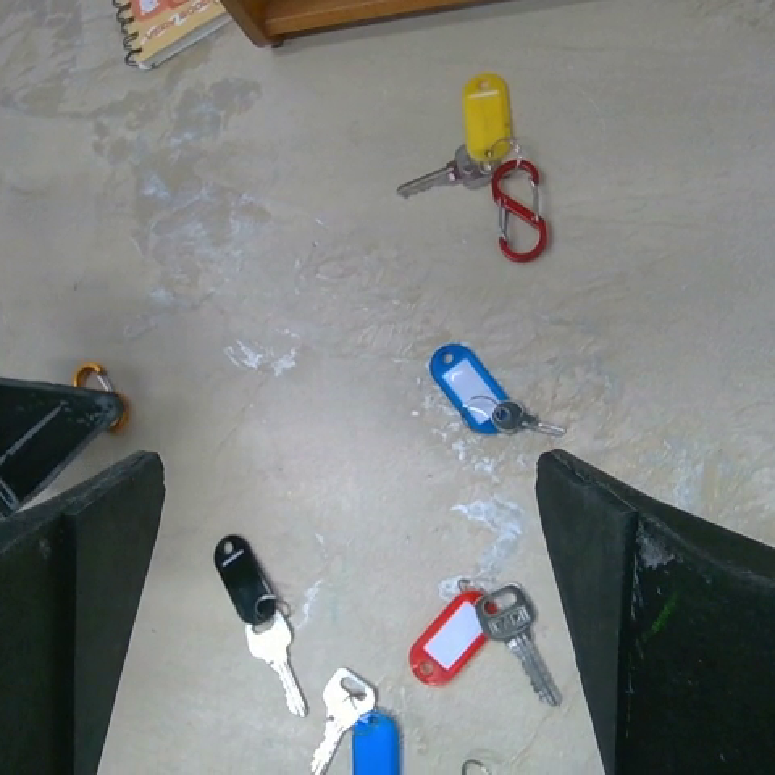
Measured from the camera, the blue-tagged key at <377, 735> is 29.0 cm away.
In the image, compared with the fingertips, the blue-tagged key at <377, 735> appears lower.
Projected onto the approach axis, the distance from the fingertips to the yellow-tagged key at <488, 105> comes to 23.2 cm.
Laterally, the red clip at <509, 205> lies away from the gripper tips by 7.7 cm to the right.
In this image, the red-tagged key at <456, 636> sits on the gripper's right.
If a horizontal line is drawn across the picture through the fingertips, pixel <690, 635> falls below it.
